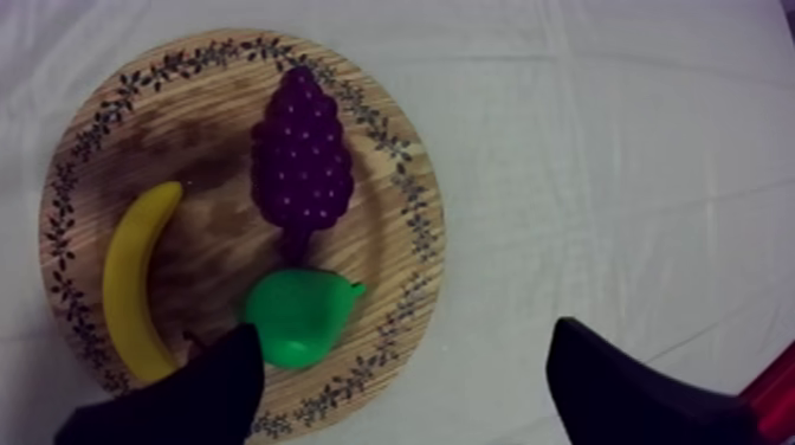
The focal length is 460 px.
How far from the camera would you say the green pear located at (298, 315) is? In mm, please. 307 mm
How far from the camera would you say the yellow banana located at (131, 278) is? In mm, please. 279 mm
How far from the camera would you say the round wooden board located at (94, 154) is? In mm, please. 292 mm
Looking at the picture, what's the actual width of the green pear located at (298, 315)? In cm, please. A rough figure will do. 7 cm
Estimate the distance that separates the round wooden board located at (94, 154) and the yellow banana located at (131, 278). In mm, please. 104 mm
